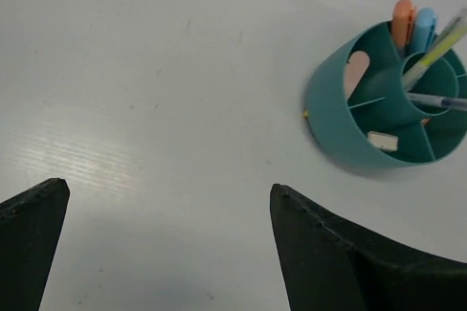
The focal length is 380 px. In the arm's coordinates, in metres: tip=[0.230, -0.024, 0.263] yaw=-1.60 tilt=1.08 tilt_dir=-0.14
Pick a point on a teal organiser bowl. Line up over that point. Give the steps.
Teal organiser bowl: pixel (378, 106)
Going straight down, the gripper lands at: (127, 207)
Offset right in the picture ≈ 0.238 m
Offset up in the picture ≈ 0.099 m
Picture right, in the arm's axes = (cos(yaw), sin(yaw)) = (cos(-1.60), sin(-1.60)) = (-0.029, -1.000)
Picture up, in the arm's axes = (-sin(yaw), cos(yaw)) = (1.000, -0.029)
Move = offset right * picture right + offset up * picture up = 0.238 * (-0.029, -1.000) + 0.099 * (1.000, -0.029) = (0.092, -0.241) m
Target = tip + move = (0.230, -0.024) + (0.092, -0.241) = (0.322, -0.265) m
Length of the move = sqrt(0.092^2 + (-0.241)^2) = 0.258 m
Lined up before moving (within 0.02 m)? 0.258 >= 0.02, so no
